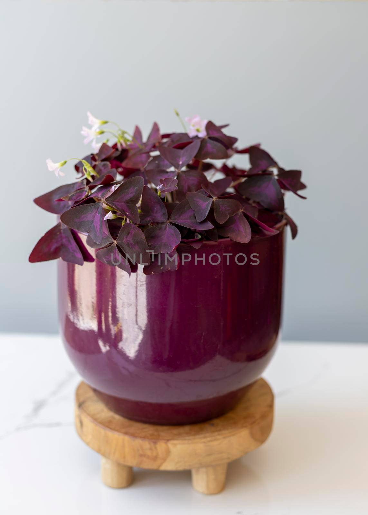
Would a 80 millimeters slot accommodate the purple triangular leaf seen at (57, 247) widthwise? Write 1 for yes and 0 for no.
1

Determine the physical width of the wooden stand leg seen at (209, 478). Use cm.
2.8 centimeters.

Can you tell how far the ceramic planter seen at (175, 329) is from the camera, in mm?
571 millimeters.

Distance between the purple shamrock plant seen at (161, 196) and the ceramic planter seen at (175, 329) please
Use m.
0.099 meters.

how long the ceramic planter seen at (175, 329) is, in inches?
6.3 inches.

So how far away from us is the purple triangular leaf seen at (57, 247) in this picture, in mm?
588 millimeters.

